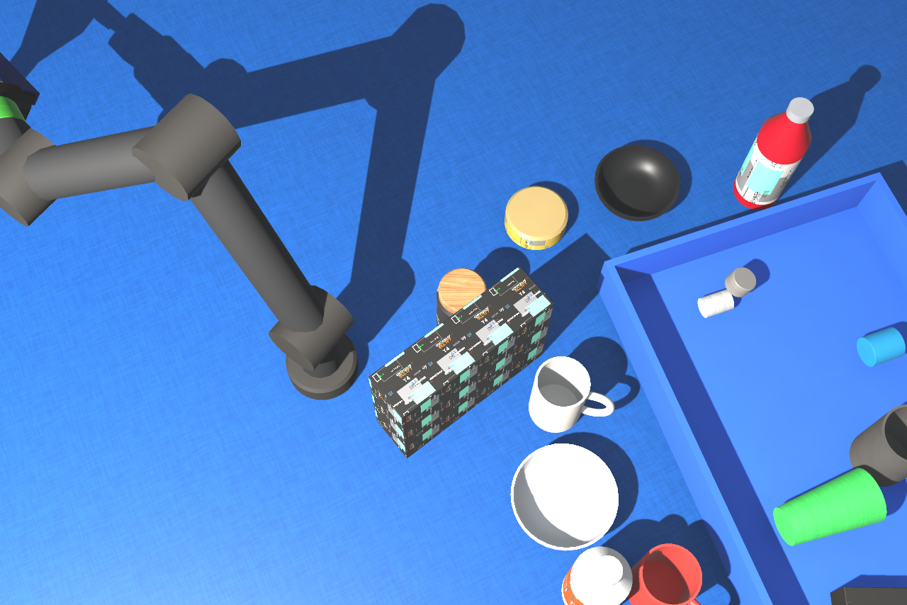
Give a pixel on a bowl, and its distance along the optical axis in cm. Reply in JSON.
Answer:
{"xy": [564, 496], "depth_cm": 125.8}

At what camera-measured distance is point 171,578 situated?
1218mm

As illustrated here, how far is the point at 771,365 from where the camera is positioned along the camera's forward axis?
4.370ft

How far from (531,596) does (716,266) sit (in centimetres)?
50.7

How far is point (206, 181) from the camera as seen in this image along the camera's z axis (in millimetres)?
968

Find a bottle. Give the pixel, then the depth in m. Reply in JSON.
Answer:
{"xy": [597, 579], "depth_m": 1.073}

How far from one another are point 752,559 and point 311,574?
1.738 ft

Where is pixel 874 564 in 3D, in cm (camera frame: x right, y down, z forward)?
(50.6, 31.5, 123.0)

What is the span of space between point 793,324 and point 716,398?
0.153 metres

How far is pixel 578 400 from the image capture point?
51.22 inches

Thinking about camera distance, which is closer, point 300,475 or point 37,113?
point 300,475

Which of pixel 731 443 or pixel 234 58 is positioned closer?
pixel 731 443

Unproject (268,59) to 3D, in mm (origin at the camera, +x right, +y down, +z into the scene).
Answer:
(-275, -361, 1524)

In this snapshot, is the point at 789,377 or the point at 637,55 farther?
the point at 637,55

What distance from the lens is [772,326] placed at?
1354mm

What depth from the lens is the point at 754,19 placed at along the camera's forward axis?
1.563 metres

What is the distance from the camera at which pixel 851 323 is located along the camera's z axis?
1.357 metres

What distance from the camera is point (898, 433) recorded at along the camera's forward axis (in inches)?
50.25

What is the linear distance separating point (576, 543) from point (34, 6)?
113.0 cm
